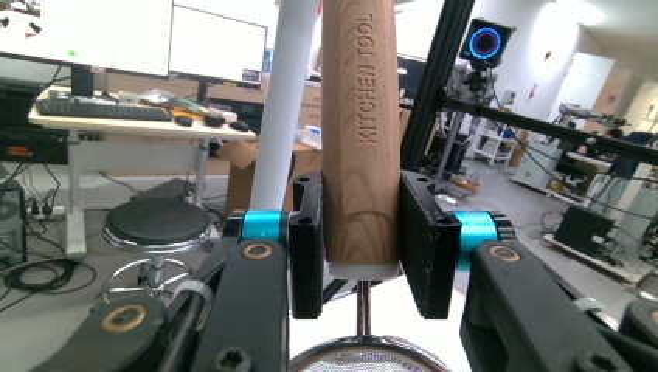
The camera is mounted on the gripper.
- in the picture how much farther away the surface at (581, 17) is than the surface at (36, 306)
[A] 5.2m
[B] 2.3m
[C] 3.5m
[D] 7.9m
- C
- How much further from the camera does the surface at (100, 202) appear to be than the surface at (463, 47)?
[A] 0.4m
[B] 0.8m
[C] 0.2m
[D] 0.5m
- B
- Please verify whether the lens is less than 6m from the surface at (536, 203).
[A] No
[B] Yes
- B
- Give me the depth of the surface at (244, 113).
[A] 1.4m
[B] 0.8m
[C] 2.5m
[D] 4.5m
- C
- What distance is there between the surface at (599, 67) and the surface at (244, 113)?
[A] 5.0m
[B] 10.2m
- A
